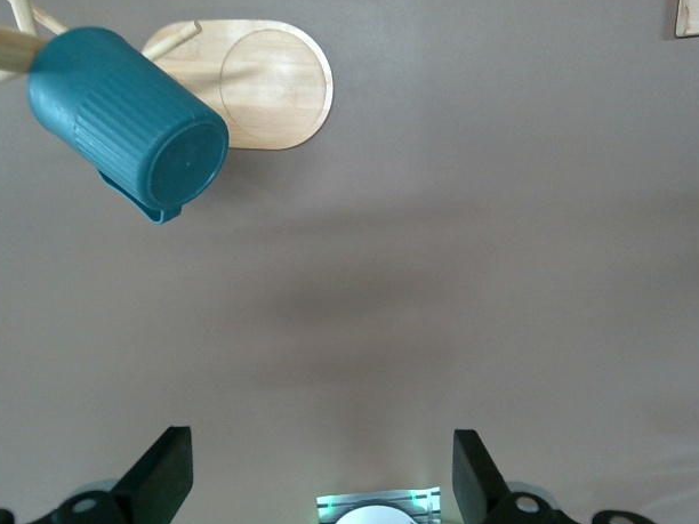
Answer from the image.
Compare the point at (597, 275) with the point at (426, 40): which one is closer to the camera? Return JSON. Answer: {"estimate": "point at (426, 40)"}
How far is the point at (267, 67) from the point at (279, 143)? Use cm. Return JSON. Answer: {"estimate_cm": 8.2}
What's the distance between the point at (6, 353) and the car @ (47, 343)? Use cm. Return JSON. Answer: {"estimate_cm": null}
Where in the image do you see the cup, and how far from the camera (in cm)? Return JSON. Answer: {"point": [127, 119], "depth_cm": 25.7}
